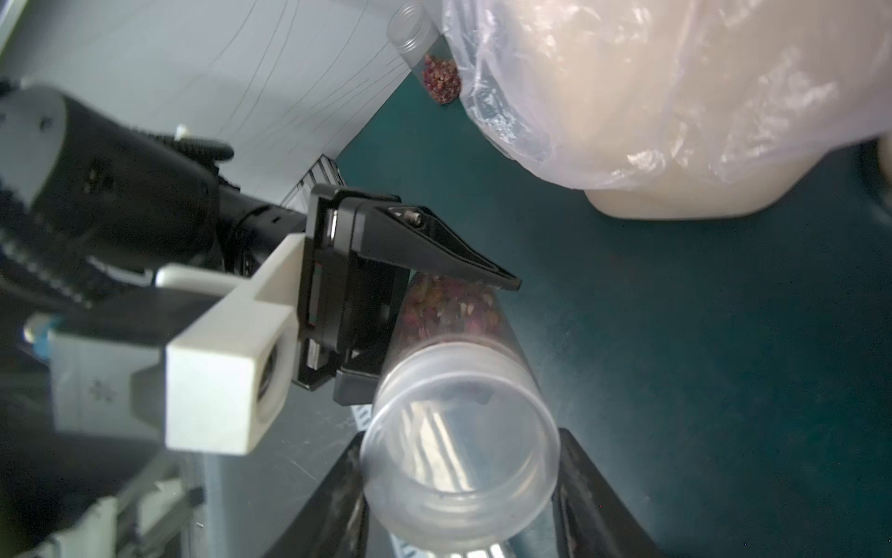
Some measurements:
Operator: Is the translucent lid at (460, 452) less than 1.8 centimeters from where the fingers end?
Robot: Yes
